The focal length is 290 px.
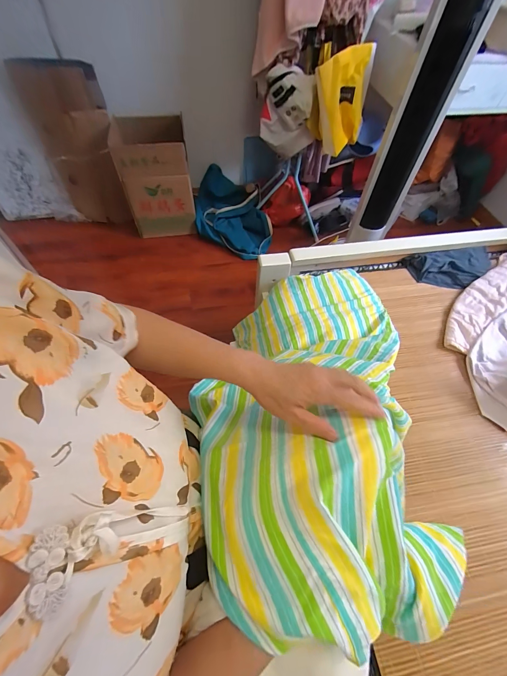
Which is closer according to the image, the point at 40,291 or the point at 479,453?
the point at 40,291

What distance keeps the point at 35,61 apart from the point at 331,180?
4.925ft

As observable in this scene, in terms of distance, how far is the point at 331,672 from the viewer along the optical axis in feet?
1.091

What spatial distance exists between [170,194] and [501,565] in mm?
1705

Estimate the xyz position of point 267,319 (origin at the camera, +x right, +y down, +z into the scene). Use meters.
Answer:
(0.042, -0.054, 0.832)

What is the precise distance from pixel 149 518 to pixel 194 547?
101 mm

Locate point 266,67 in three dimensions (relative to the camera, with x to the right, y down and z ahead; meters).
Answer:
(0.051, -1.051, 1.116)

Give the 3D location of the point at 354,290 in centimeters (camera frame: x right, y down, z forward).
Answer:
(29.5, -13.9, 84.5)

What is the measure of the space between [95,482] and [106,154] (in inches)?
63.26

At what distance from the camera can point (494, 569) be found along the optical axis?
1.816 ft

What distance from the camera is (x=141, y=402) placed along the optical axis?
30.6 cm

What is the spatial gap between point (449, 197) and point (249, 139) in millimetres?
1161

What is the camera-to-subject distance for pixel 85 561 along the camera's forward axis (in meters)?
0.202

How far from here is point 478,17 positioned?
773mm

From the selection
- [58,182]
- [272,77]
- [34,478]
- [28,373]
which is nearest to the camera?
[34,478]

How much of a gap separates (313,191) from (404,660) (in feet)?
5.951

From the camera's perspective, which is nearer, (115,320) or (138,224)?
(115,320)

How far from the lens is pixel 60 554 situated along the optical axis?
0.184 meters

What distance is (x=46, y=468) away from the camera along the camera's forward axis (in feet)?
0.639

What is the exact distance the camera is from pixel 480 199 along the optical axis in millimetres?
1654

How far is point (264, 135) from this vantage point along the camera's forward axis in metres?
1.312

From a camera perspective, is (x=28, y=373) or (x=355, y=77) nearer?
(x=28, y=373)

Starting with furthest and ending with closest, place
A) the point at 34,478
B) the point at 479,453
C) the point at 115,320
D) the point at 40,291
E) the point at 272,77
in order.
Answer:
1. the point at 272,77
2. the point at 479,453
3. the point at 115,320
4. the point at 40,291
5. the point at 34,478
